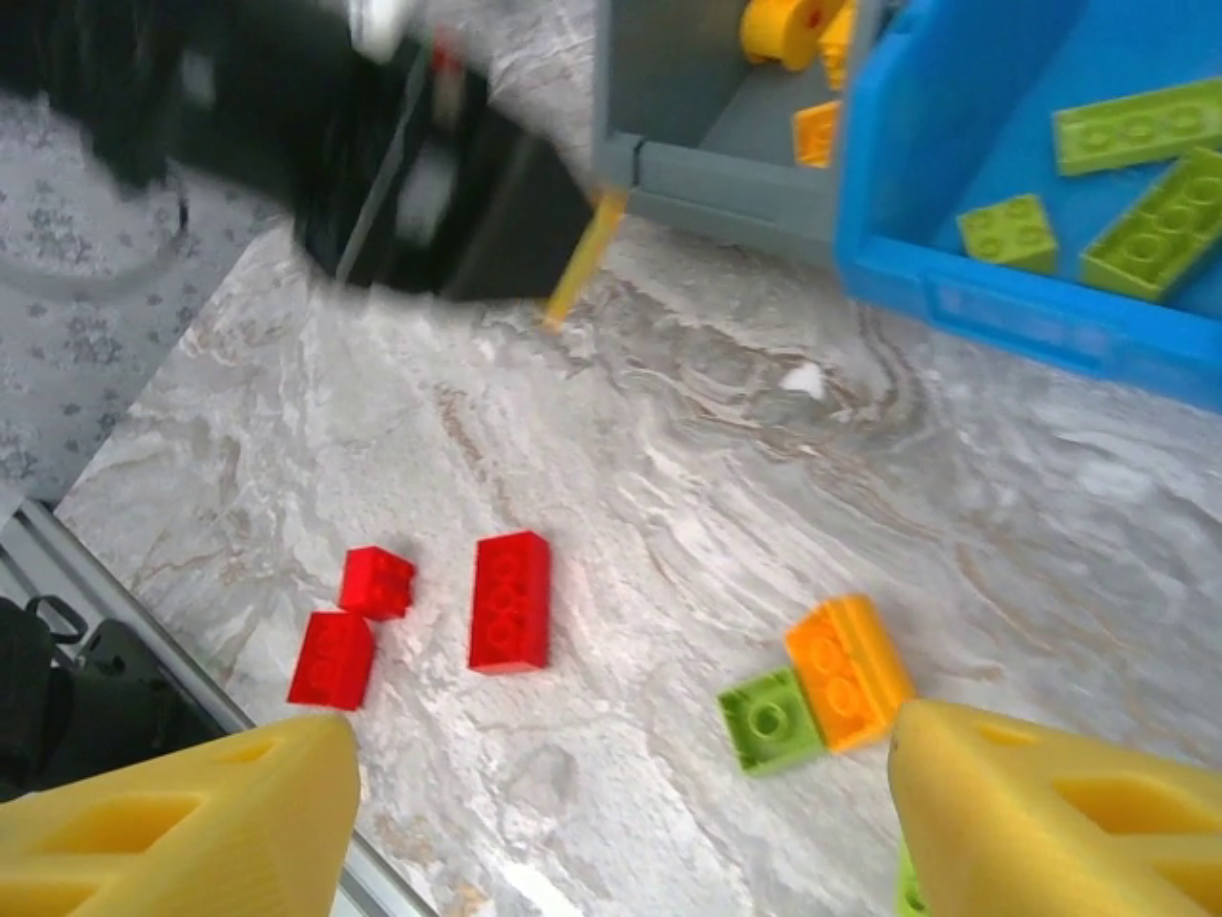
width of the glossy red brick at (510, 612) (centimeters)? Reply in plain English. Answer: The breadth of the glossy red brick at (510, 612) is about 3.6 centimeters.
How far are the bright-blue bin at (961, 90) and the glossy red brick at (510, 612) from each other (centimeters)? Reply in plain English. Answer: distance from the bright-blue bin at (961, 90) to the glossy red brick at (510, 612) is roughly 29.9 centimeters
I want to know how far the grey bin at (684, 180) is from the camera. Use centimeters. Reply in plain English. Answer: Judging by eye, the grey bin at (684, 180) is 37.1 centimeters from the camera.
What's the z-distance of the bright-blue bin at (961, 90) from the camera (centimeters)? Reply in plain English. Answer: From the viewpoint of this photo, the bright-blue bin at (961, 90) is 30.8 centimeters away.
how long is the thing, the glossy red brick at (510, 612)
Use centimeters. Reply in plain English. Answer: The overall length of the glossy red brick at (510, 612) works out to 6.5 centimeters.
